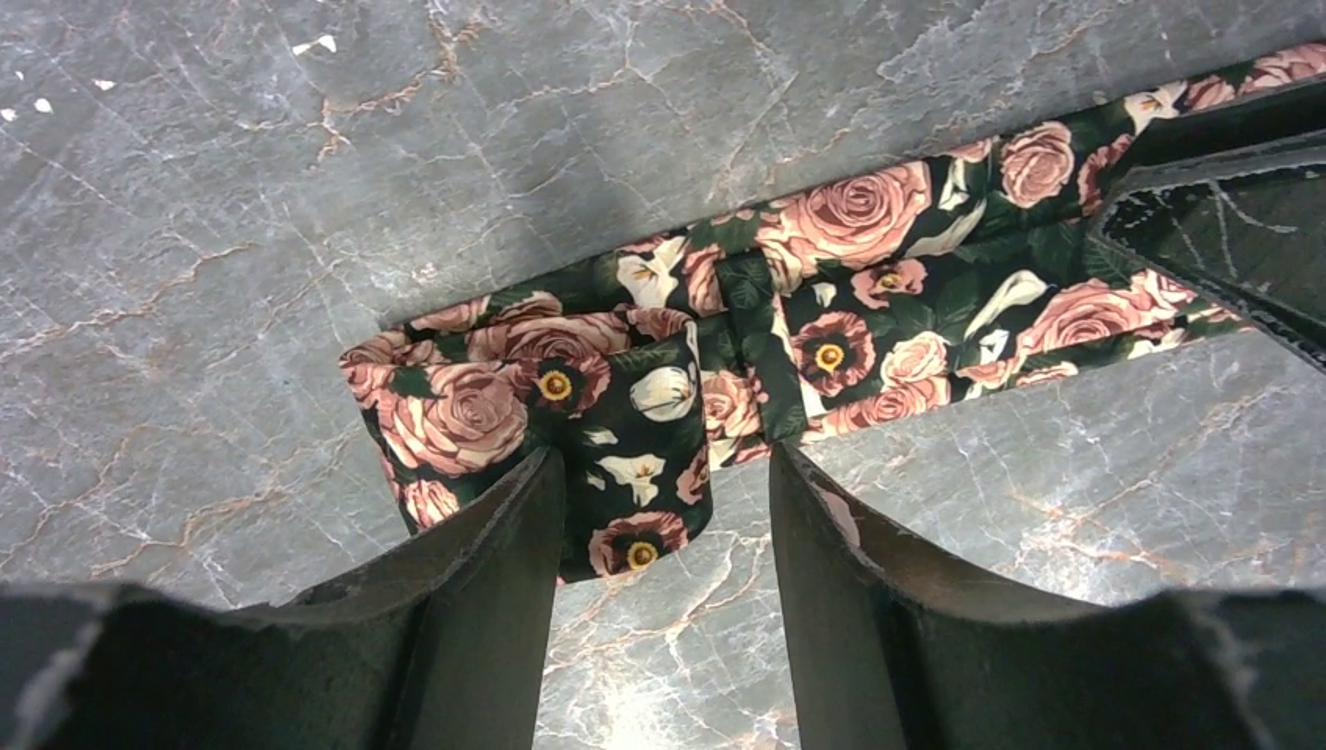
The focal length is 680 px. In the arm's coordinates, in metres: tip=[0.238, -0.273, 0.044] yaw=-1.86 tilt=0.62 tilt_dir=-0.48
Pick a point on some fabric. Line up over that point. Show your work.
Fabric: at (895, 292)
Where the gripper would land: (664, 461)
Offset right in the image: about 0.061 m
Offset up in the image: about 0.033 m
Image right, in the arm's axes = (cos(yaw), sin(yaw)) = (cos(-1.86), sin(-1.86)) = (-0.285, -0.958)
Image up, in the arm's axes = (-sin(yaw), cos(yaw)) = (0.958, -0.285)
Move = offset right * image right + offset up * image up = 0.061 * (-0.285, -0.958) + 0.033 * (0.958, -0.285) = (0.014, -0.068) m
Goal = tip + move = (0.238, -0.273) + (0.014, -0.068) = (0.252, -0.341) m
Distance to move = sqrt(0.014^2 + (-0.068)^2) = 0.069 m
Lined up already (within 0.02 m)? 0.069 >= 0.02, so no
